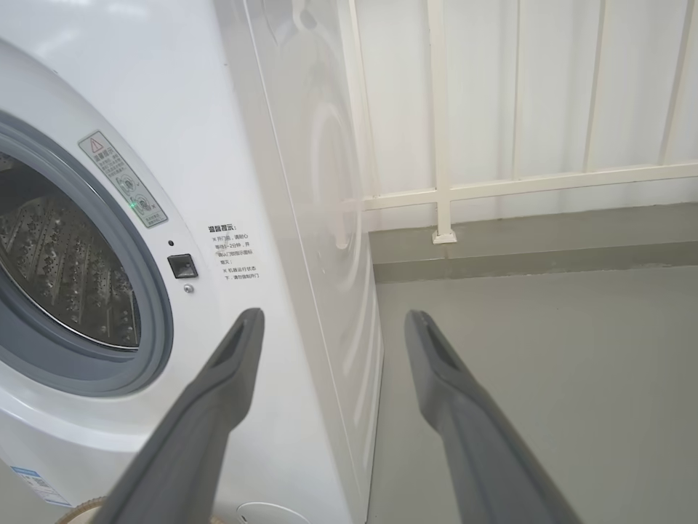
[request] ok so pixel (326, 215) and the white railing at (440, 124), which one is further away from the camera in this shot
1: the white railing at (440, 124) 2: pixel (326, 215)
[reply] 1
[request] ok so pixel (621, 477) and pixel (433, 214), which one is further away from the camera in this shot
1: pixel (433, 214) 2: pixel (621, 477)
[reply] 1
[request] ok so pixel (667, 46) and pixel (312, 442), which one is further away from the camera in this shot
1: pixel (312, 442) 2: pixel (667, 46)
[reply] 2
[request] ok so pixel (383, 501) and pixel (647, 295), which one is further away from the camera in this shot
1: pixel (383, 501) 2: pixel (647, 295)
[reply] 2
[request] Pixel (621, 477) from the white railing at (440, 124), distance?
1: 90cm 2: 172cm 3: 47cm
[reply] 1
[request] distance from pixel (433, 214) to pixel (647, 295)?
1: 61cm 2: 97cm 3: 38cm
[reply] 1
